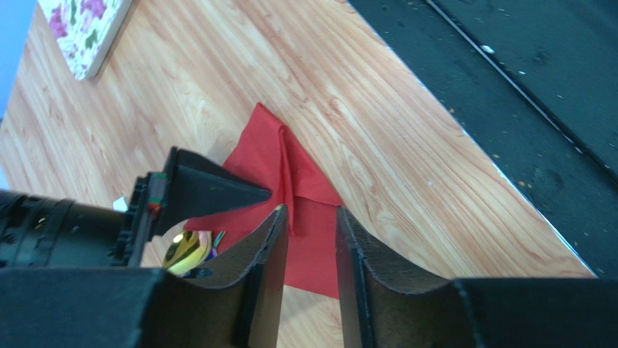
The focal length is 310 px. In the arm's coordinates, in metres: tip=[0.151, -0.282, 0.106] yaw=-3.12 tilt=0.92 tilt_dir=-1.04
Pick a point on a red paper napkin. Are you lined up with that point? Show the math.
Red paper napkin: pixel (269, 160)
Where the gripper would land if it went straight down: (385, 190)
Gap right in the image ~ -0.108 m
Gap up in the image ~ 0.019 m
Image right, in the arm's axes = (cos(yaw), sin(yaw)) = (cos(-3.12), sin(-3.12)) = (-1.000, -0.022)
Image up, in the arm's axes = (-sin(yaw), cos(yaw)) = (0.022, -1.000)
Move = gap right * image right + gap up * image up = -0.108 * (-1.000, -0.022) + 0.019 * (0.022, -1.000) = (0.108, -0.017) m
Goal = tip + move = (0.151, -0.282) + (0.108, -0.017) = (0.259, -0.299) m
Length of the move = sqrt(0.108**2 + (-0.017)**2) = 0.109 m
Lined up (within 0.02 m)? 0.109 >= 0.02, so no
